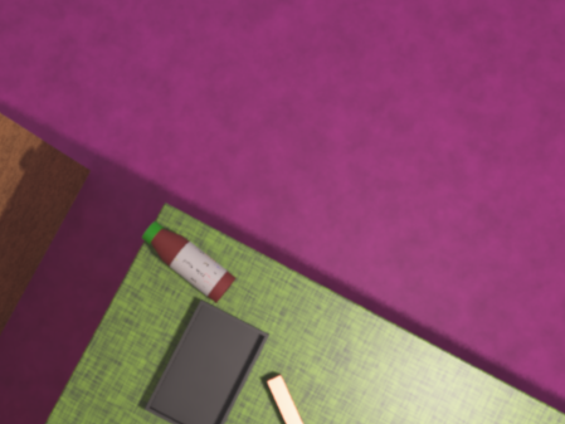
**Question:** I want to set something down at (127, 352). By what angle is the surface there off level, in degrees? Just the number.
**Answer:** 0

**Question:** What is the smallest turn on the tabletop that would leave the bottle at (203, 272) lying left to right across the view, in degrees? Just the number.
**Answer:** 38

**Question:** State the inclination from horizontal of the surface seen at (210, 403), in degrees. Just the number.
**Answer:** 0

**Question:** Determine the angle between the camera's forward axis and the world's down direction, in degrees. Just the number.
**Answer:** 5

